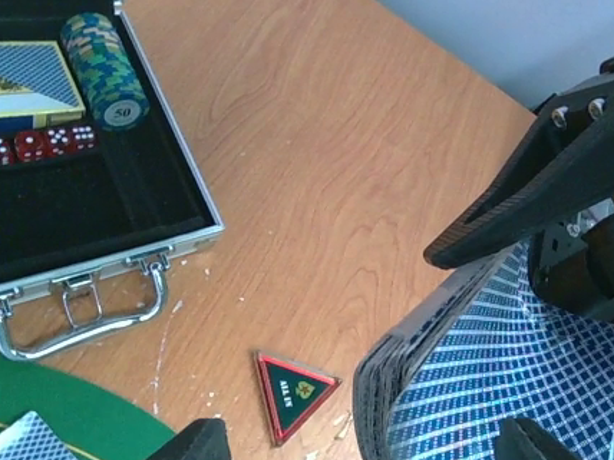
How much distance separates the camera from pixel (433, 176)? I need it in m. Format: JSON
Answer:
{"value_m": 0.565}
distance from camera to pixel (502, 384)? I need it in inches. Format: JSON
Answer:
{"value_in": 5.0}
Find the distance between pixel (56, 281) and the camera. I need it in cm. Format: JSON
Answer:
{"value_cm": 34.9}
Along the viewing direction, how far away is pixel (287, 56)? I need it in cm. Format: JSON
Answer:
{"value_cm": 56.2}
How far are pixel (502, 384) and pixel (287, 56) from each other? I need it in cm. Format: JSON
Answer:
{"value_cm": 48.7}
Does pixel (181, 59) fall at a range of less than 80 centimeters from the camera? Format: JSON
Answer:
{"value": true}
